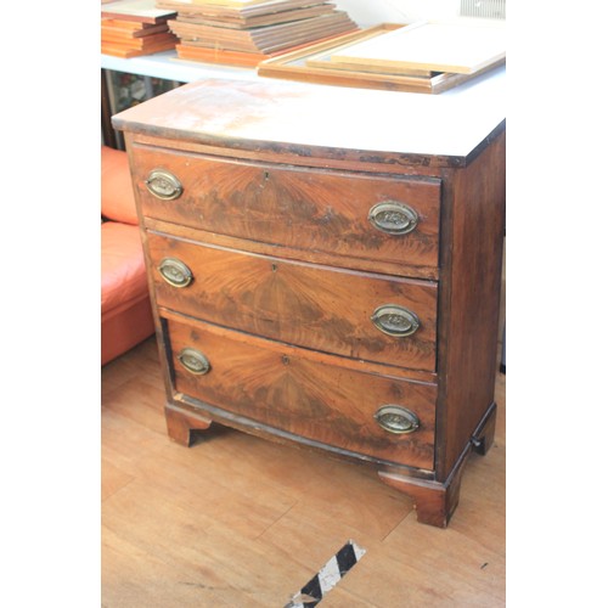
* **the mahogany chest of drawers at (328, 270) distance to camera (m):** 2.86
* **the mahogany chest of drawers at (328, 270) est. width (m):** 0.95
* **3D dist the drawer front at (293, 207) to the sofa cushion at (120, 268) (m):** 1.04
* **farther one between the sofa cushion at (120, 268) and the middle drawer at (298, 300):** sofa cushion
